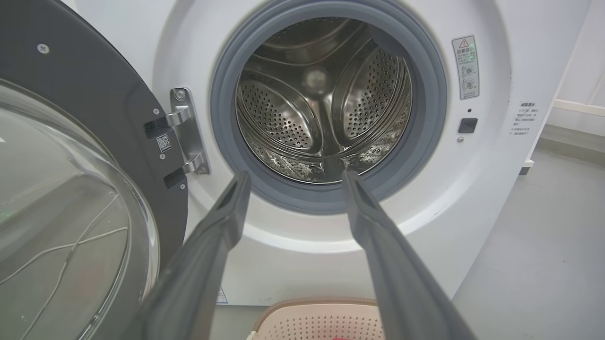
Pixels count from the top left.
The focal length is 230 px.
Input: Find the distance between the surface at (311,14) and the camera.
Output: 274 mm
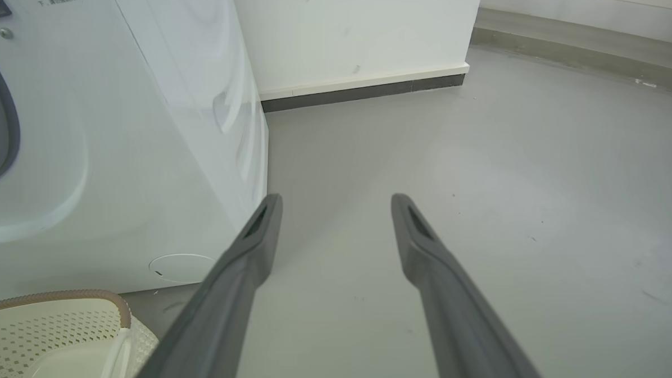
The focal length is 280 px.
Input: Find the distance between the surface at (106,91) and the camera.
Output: 228 mm
